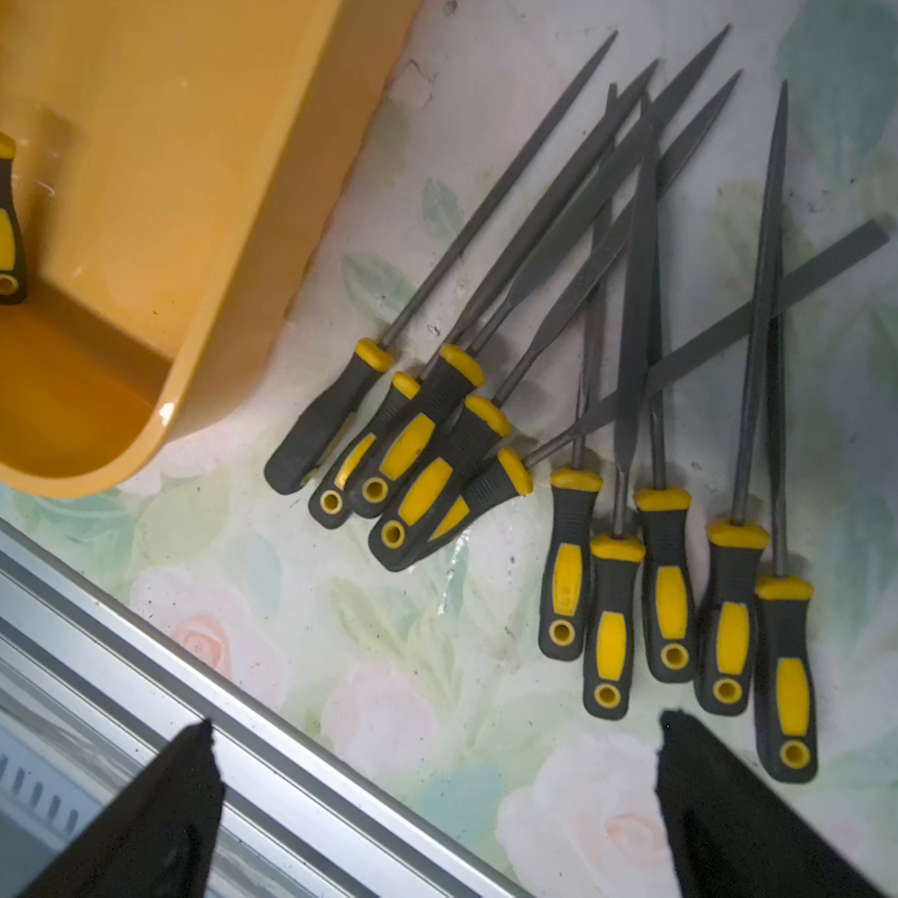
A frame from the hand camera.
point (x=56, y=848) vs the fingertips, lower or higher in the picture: Lower.
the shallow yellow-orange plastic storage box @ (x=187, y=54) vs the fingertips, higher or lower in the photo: Higher.
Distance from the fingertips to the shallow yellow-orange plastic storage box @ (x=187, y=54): 8.5 in.
